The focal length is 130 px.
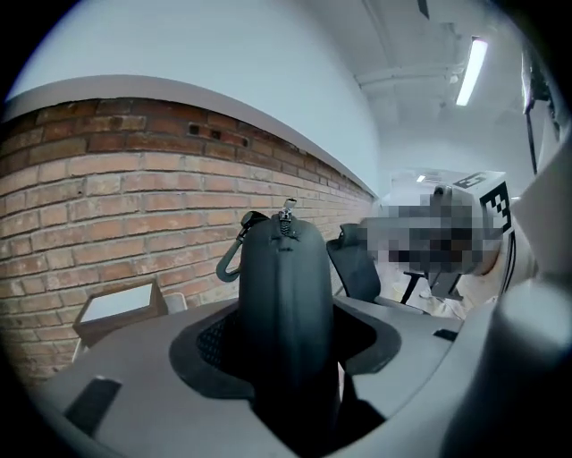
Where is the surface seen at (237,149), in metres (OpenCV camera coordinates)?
(-0.176, -0.309, 0.443)

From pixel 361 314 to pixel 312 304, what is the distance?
34mm

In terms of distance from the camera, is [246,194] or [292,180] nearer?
[246,194]

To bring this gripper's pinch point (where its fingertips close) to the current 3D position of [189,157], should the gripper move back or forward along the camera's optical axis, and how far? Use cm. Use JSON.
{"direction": "forward", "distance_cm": 22.7}

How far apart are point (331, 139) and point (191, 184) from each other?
0.734 metres

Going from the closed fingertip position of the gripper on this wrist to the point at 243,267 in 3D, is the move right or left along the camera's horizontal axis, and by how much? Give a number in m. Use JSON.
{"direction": "left", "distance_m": 0.035}

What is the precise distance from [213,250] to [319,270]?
46.2 centimetres

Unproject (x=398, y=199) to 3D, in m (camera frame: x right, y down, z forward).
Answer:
(2.661, -0.768, 2.577)

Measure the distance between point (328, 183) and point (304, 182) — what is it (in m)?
0.325

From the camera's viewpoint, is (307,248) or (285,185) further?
(285,185)

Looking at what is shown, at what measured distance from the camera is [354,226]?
0.992m

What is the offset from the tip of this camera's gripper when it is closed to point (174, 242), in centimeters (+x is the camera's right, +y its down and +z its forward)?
(-34.7, -2.2, 24.1)

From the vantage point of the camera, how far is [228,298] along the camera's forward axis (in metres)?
0.515

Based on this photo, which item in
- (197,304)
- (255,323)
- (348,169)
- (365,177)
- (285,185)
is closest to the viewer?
(255,323)

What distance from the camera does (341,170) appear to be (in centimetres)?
95.8

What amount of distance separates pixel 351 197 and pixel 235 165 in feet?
4.553

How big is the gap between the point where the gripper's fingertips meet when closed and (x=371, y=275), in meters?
1.124

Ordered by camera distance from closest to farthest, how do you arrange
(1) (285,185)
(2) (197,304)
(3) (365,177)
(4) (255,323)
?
(4) (255,323), (2) (197,304), (1) (285,185), (3) (365,177)

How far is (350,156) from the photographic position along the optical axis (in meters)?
0.906

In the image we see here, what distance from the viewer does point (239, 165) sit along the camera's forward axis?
0.467 metres

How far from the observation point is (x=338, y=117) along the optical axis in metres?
0.693

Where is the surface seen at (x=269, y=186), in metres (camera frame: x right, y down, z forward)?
(-0.068, -0.207, 0.585)

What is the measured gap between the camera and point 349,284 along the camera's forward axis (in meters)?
0.849

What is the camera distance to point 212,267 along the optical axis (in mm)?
453

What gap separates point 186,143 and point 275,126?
0.316 m

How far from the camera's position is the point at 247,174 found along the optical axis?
19.53 inches
